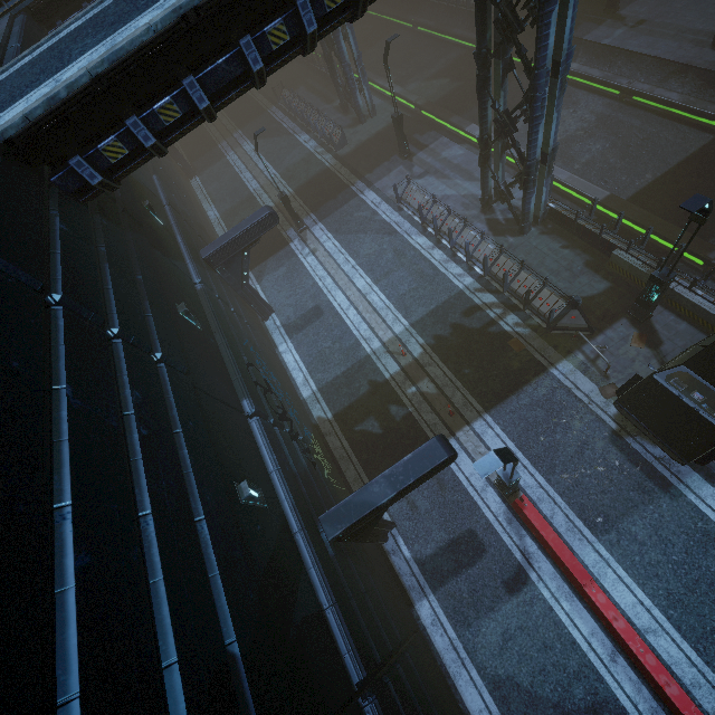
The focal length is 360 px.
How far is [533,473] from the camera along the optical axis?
1187 centimetres

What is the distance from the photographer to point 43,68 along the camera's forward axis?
6.98m

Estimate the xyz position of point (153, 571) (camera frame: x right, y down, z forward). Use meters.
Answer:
(-2.16, 2.26, 3.78)

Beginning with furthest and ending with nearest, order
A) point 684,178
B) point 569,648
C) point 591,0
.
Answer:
point 591,0
point 684,178
point 569,648

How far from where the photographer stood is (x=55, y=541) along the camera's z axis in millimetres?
3139

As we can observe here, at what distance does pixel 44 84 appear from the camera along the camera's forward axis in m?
6.33

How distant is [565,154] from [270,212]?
15.9 metres

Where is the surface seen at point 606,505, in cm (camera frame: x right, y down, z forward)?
(756, 450, 1087)

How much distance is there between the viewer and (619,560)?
10.2 metres

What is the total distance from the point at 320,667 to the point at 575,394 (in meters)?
11.4

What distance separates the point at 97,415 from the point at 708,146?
2507 cm

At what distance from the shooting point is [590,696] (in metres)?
9.20

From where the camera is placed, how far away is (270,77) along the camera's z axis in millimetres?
32750

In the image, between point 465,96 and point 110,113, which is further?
point 465,96

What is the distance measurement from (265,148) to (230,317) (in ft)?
67.2

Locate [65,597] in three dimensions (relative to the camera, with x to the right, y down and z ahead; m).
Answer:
(-2.37, 1.95, 2.90)

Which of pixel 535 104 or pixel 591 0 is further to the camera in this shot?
pixel 591 0

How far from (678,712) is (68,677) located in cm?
1259

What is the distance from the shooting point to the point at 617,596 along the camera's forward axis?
9898mm

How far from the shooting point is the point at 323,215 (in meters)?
21.4

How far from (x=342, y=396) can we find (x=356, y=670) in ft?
33.0

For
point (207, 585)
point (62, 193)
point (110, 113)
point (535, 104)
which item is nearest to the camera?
point (207, 585)

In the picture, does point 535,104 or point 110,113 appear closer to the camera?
point 110,113
